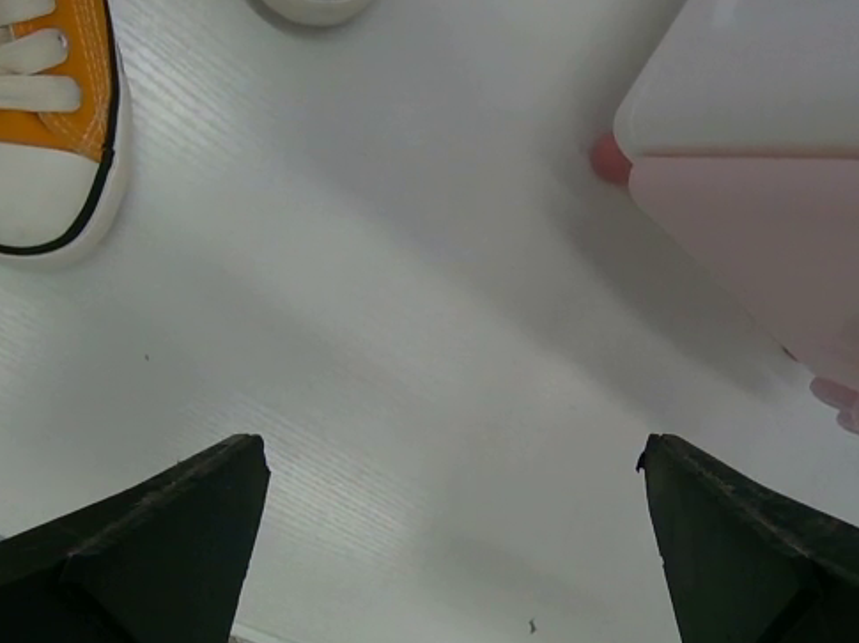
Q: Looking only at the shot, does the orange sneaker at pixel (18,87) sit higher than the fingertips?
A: Yes
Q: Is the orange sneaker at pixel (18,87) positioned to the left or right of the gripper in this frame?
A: Left
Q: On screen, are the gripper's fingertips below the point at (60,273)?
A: Yes
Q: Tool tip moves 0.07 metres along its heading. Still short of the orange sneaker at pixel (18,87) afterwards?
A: Yes
